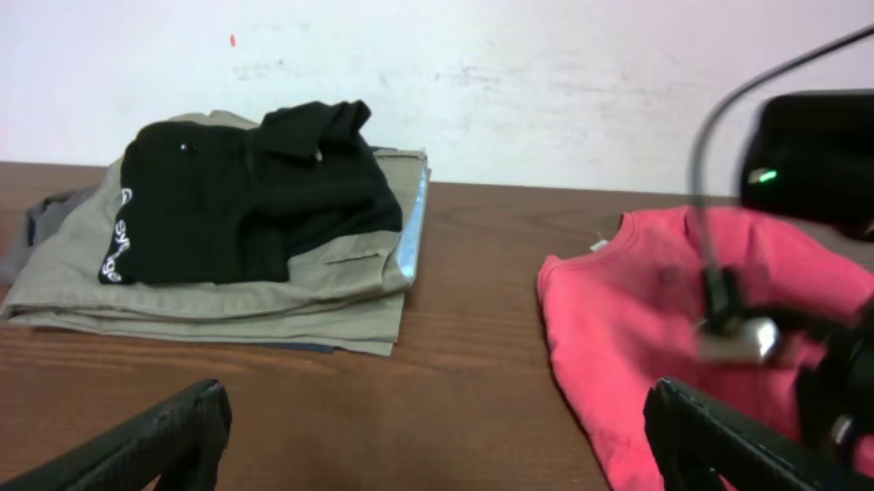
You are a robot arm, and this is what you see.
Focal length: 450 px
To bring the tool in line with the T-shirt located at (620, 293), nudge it right.
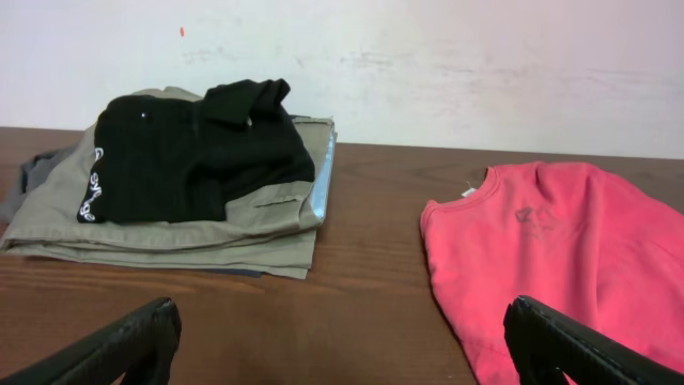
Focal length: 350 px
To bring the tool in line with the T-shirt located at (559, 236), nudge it right.
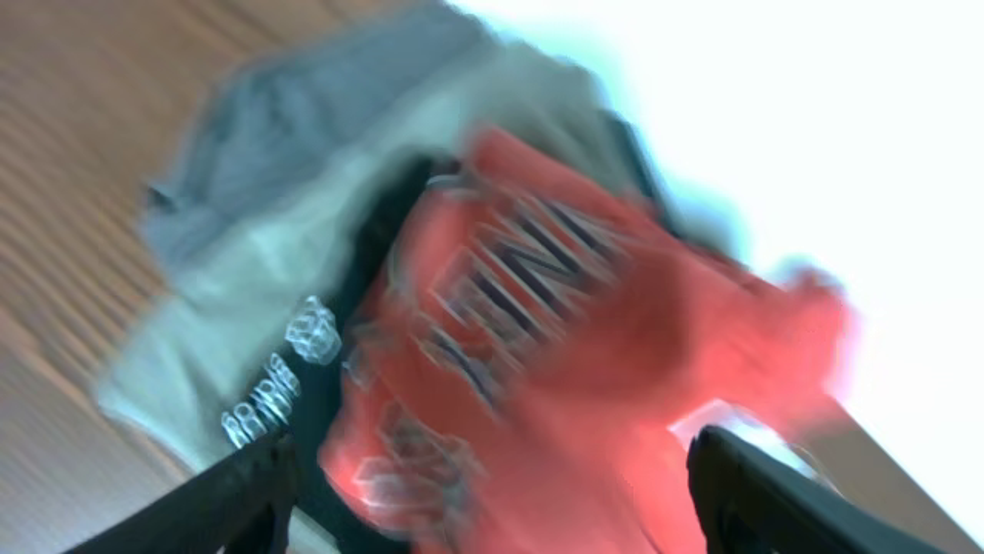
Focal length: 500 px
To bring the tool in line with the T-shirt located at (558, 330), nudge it right.
